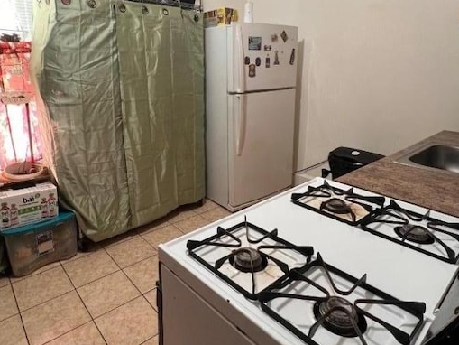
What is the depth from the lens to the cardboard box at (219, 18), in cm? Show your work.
Edge pixels: (203, 18), (238, 14)
True size parallel to the image plane ~ 26.8 cm
Apparent size = sqrt((238 - 203)**2 + (18 - 14)**2) = 35 px
Focal length ~ 320 px
Depth = focal length * true size / apparent size = 320 * 26.8 / 35 = 245.0 cm
